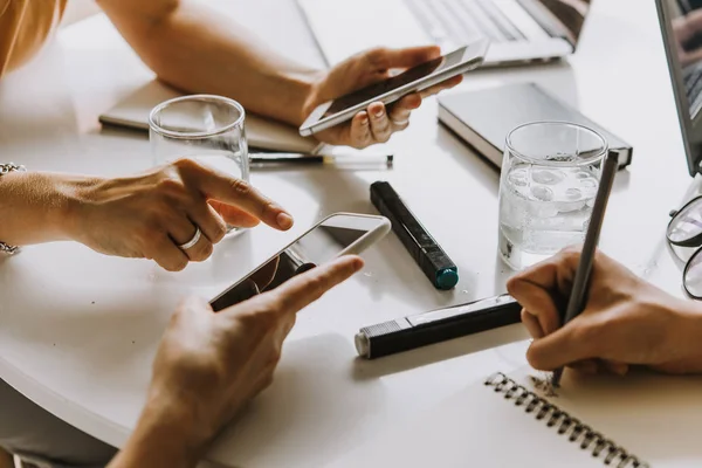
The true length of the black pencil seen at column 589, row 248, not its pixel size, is 15 cm.
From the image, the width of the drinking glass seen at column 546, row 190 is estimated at 7 cm.
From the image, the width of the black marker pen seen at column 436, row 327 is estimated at 2 cm.
